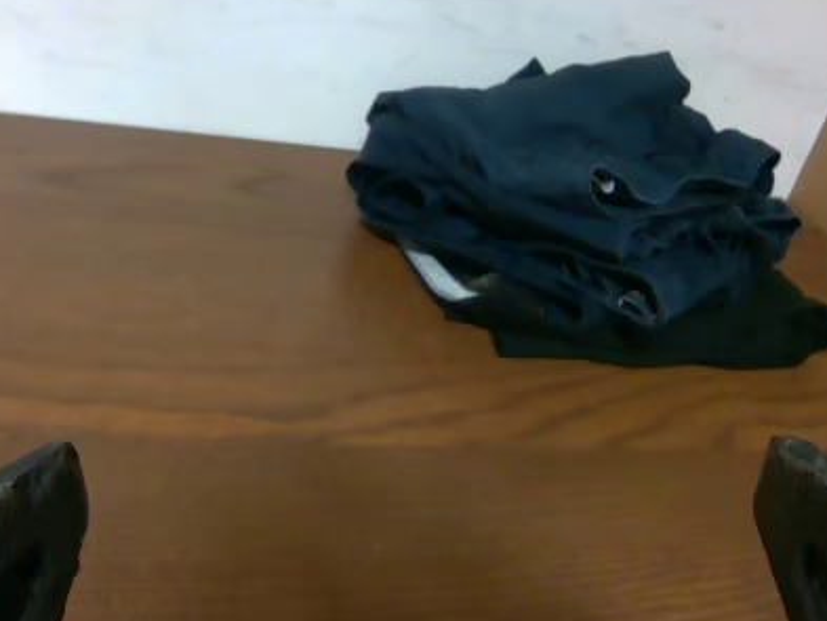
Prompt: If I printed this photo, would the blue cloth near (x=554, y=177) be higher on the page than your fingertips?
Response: yes

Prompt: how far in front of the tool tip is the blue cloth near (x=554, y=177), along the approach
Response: approx. 12.1 inches

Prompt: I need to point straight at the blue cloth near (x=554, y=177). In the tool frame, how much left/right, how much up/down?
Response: 3.1 inches right, 2.3 inches down

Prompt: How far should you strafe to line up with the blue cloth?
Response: 3.1 inches right

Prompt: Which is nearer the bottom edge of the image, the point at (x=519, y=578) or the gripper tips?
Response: the point at (x=519, y=578)

